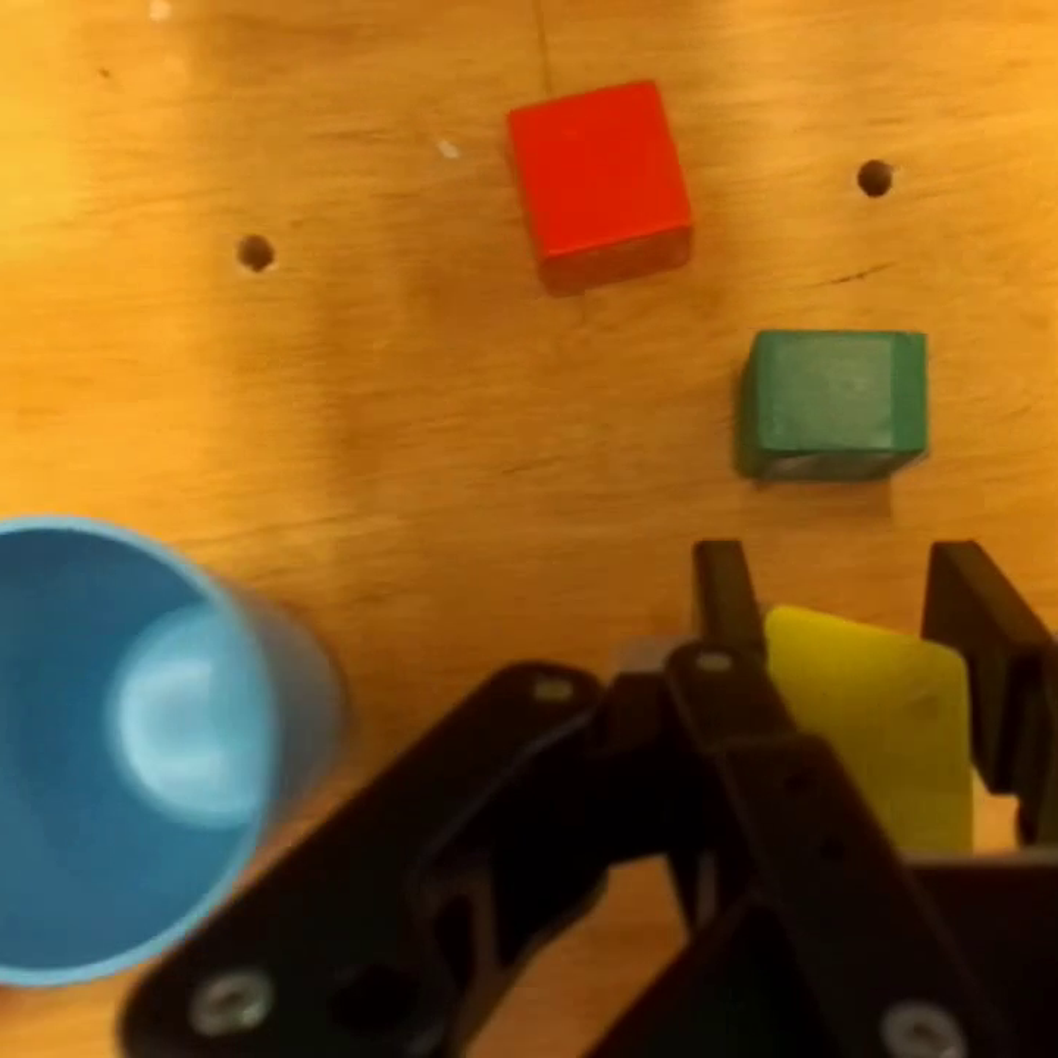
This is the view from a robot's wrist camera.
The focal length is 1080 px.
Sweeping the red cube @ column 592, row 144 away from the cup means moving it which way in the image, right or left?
Right
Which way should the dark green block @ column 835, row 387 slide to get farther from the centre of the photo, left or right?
Right
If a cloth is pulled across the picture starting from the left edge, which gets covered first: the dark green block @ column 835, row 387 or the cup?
The cup
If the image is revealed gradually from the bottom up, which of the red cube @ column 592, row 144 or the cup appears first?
The cup
